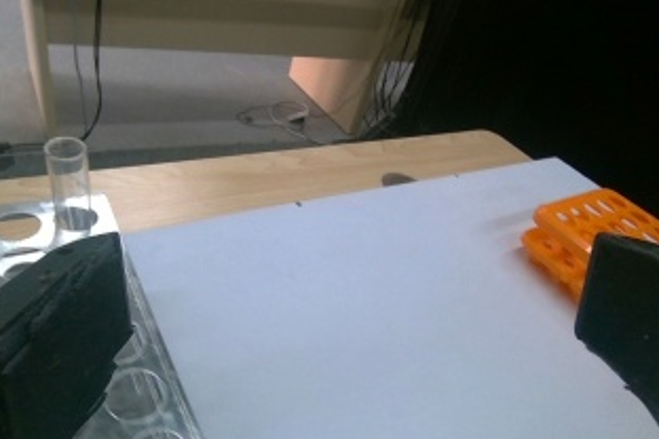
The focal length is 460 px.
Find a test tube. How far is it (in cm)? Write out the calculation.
Pixel: (66, 148)
Endpoints: (64, 139), (74, 229)
Size in pixels = √((74 - 64)² + (229 - 139)²) = 91 px
Real size ≈ 3.9 cm
Distance = focal length × real size / size in pixels = 460 × 3.9 / 91 = 19.7 cm
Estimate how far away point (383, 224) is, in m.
0.384
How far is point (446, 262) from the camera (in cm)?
36.7
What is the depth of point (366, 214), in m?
0.390
